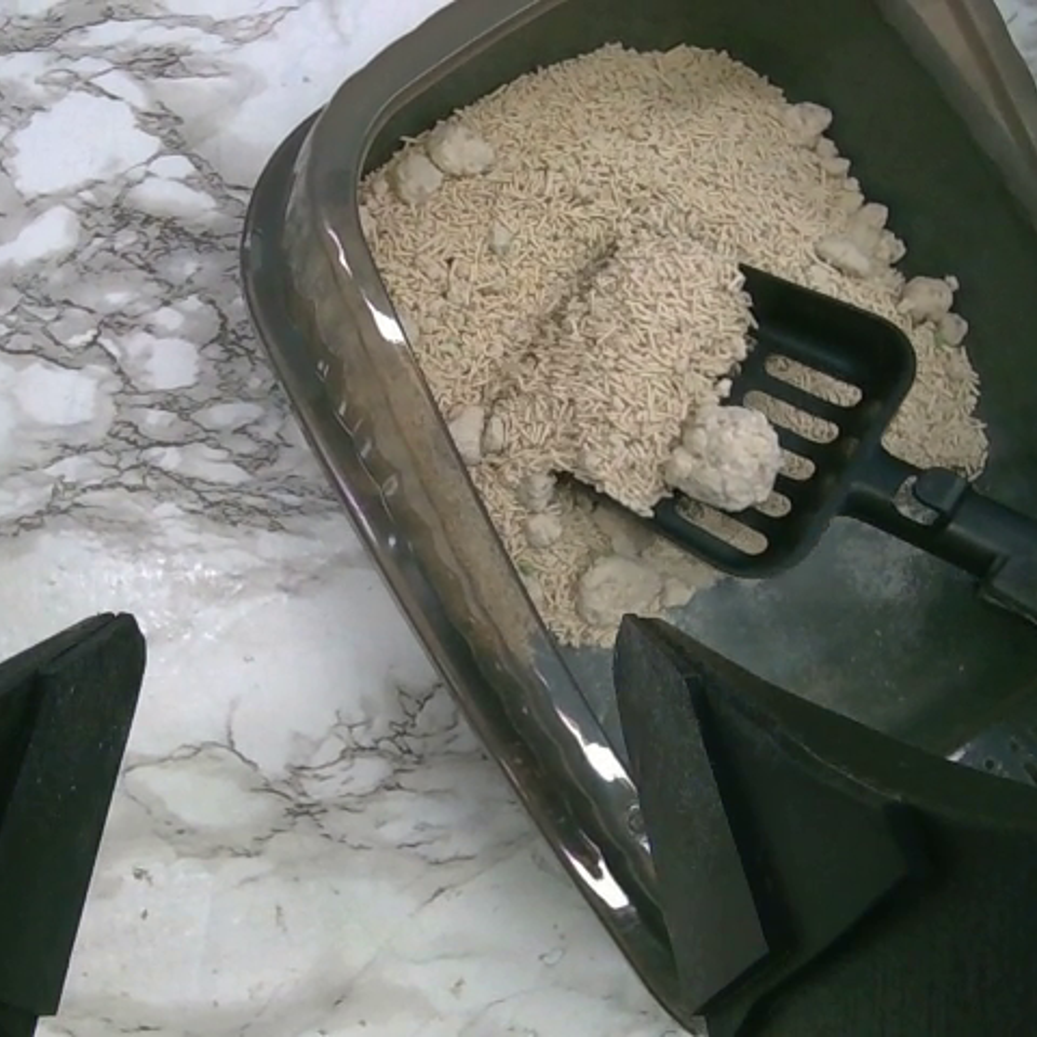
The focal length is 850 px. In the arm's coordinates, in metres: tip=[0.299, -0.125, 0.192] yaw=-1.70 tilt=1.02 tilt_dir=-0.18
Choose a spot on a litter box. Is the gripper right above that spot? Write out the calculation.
Litter box: at (873, 631)
Where the gripper would land: (358, 646)
Offset right in the picture ≈ 0.205 m
Offset up in the picture ≈ 0.005 m
Picture right, in the arm's axes = (cos(yaw), sin(yaw)) = (cos(-1.70), sin(-1.70)) = (-0.129, -0.992)
Picture up, in the arm's axes = (-sin(yaw), cos(yaw)) = (0.992, -0.129)
Move = offset right × picture right + offset up × picture up = 0.205 × (-0.129, -0.992) + 0.005 × (0.992, -0.129) = (-0.021, -0.204) m
New position = tip + move = (0.299, -0.125) + (-0.021, -0.204) = (0.278, -0.329) m
Length of the move = √((-0.021)² + (-0.204)²) = 0.205 m
Lined up (within 0.02 m)? 0.205 ≥ 0.02, so no
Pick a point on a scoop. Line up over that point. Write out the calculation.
Scoop: at (1033, 571)
Where the gripper would land: (358, 646)
Offset right in the picture ≈ 0.193 m
Offset up in the picture ≈ 0.020 m
Picture right, in the arm's axes = (cos(yaw), sin(yaw)) = (cos(-1.70), sin(-1.70)) = (-0.129, -0.992)
Picture up, in the arm's axes = (-sin(yaw), cos(yaw)) = (0.992, -0.129)
Move = offset right × picture right + offset up × picture up = 0.193 × (-0.129, -0.992) + 0.020 × (0.992, -0.129) = (-0.005, -0.194) m
New position = tip + move = (0.299, -0.125) + (-0.005, -0.194) = (0.294, -0.319) m
Length of the move = √((-0.005)² + (-0.194)²) = 0.194 m
Lined up before moving (within 0.02 m)? 0.194 ≥ 0.02, so no
